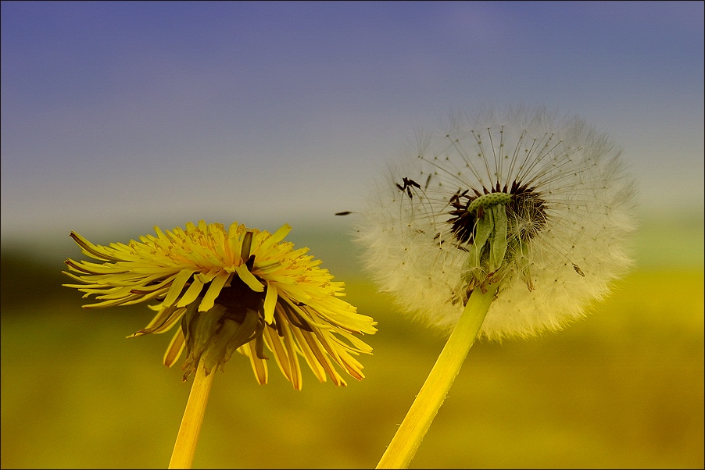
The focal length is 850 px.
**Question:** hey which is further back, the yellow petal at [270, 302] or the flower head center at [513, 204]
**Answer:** My answer is the flower head center.

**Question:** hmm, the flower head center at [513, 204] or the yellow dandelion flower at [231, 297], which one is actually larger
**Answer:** The yellow dandelion flower is the bigger object.

